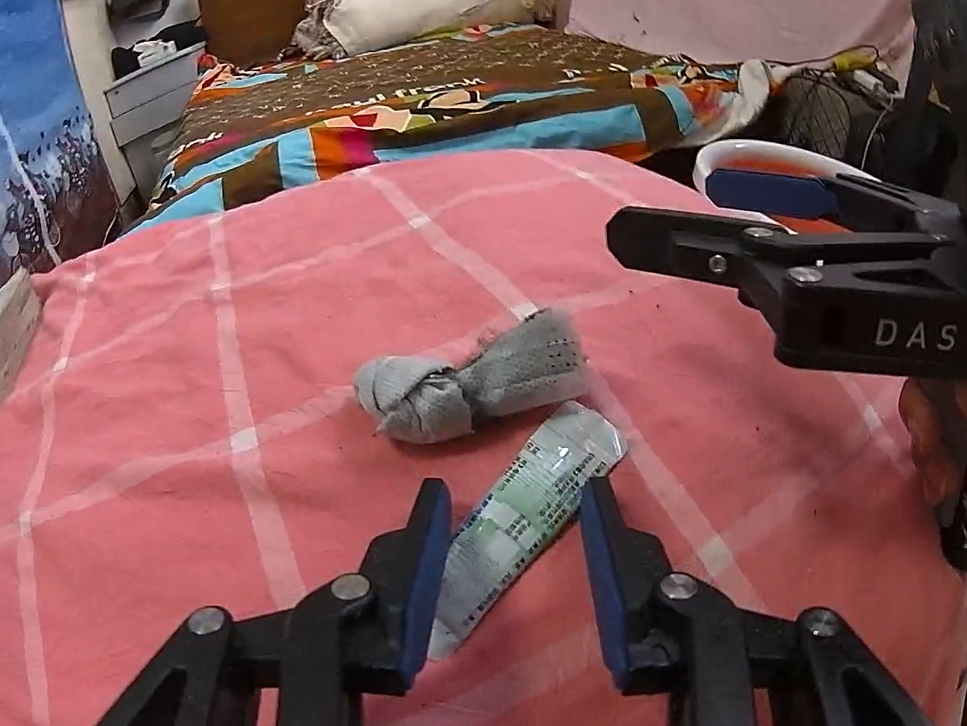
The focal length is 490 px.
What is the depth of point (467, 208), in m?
0.236
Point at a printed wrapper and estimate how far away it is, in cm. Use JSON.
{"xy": [521, 505], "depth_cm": 11.5}
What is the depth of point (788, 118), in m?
0.715
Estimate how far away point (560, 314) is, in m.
0.136
